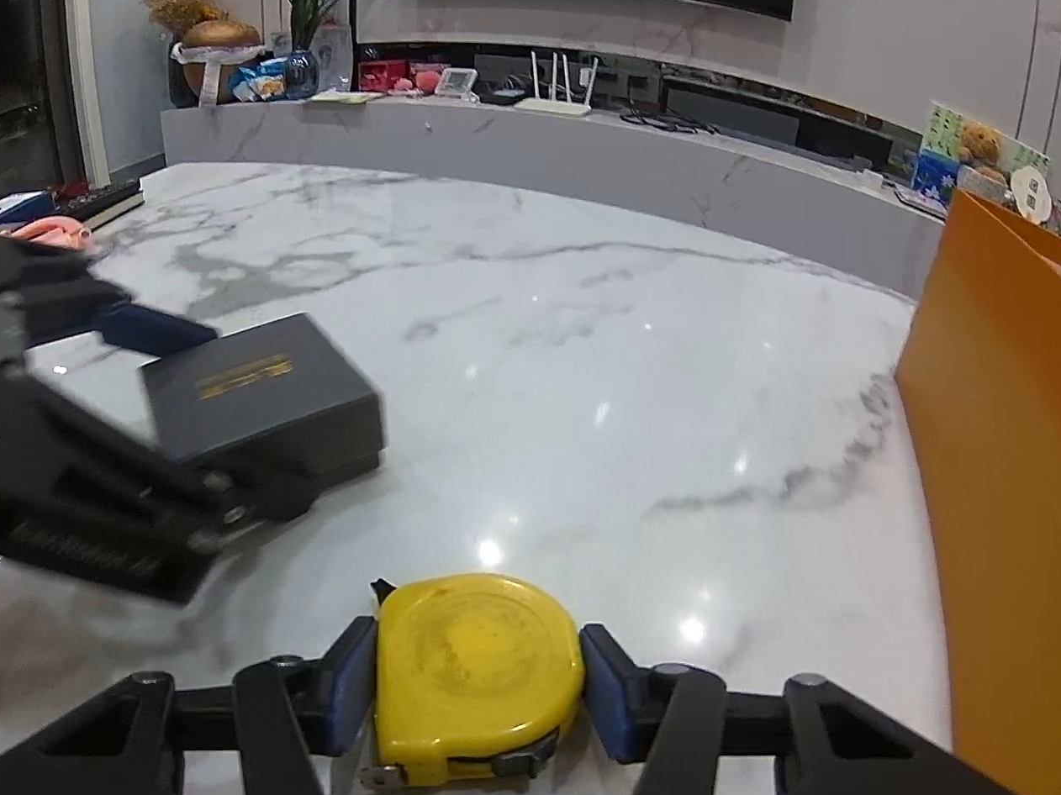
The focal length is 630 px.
* **farther item, the low grey TV console at (577, 152) vs the yellow tape measure at (478, 669):** low grey TV console
